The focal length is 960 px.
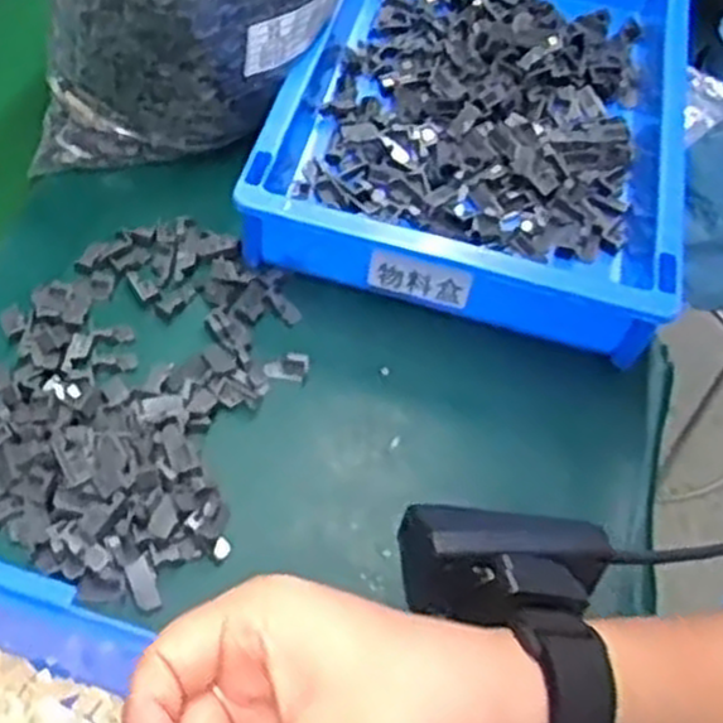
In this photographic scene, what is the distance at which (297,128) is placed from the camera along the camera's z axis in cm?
55.1

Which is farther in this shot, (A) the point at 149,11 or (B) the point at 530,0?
(B) the point at 530,0

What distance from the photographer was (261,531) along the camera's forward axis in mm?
438

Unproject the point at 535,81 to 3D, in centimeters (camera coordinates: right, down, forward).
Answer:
(10.4, -16.9, 57.3)

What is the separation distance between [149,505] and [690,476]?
1.090 meters

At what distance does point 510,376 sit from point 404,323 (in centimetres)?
5.8

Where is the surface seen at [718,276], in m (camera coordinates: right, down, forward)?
(0.319, -0.081, 0.909)

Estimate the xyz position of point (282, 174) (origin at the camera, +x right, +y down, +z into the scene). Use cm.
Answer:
(-4.4, -10.4, 52.4)

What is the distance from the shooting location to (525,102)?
0.571 m

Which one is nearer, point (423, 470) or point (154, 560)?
point (154, 560)

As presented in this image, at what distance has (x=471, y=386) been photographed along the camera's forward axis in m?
0.497

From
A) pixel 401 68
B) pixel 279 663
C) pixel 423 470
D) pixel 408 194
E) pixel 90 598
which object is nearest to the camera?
pixel 279 663

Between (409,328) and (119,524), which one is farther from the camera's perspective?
(409,328)

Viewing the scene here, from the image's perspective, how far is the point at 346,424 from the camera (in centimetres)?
47.7

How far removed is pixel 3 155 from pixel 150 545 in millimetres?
316

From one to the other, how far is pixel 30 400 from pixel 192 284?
10.5 centimetres

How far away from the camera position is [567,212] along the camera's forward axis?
1.745ft

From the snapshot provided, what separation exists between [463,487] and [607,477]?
0.227 feet

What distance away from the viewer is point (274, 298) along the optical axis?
0.503 meters

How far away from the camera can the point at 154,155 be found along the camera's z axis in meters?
0.541

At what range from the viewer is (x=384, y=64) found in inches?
23.09

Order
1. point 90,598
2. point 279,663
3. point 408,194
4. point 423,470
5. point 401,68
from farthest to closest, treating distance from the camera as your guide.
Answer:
point 401,68
point 408,194
point 423,470
point 90,598
point 279,663

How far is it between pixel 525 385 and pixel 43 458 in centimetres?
23.5
